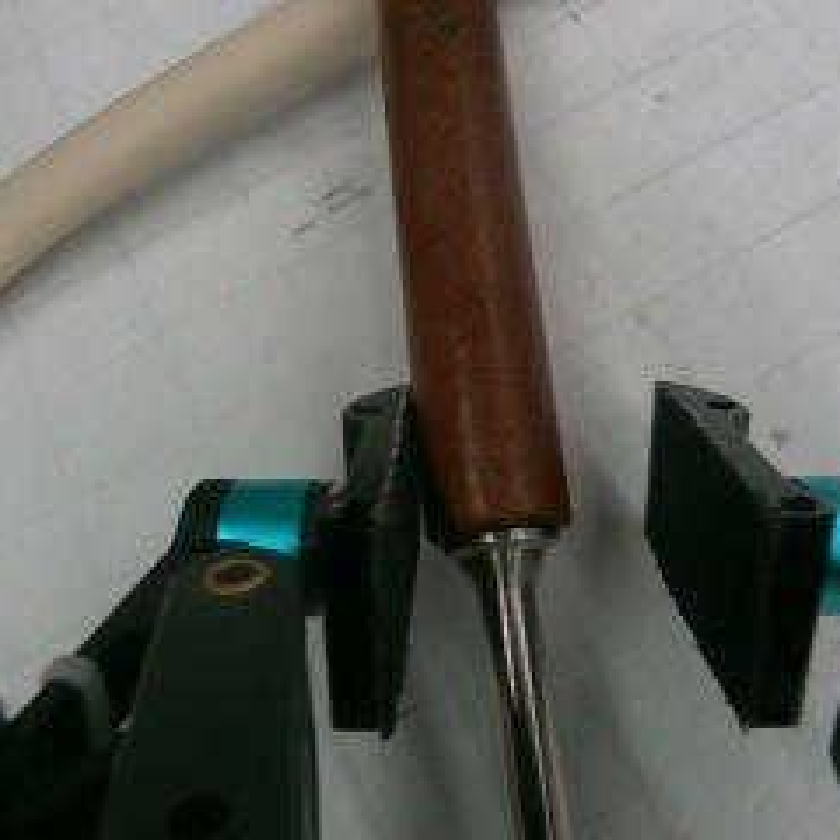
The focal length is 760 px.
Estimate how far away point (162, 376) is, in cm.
12.9
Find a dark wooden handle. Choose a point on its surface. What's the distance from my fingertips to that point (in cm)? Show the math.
Where the fingertips would meet: pixel (518, 462), depth ≈ 11.2 cm
Dark wooden handle: pixel (477, 334), depth ≈ 8.3 cm
Forward = object depth - fingertip depth = 8.3 - 11.2 = -2.9 cm
Right of the fingertips ≈ -0.7 cm
Down from the fingertips ≈ -1.6 cm
Distance = √(forward² + right² + down²) = √((-2.9)² + (-0.7)² + (-1.6)²) = 3.4 cm
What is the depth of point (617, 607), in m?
0.107
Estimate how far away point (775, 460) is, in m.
0.110
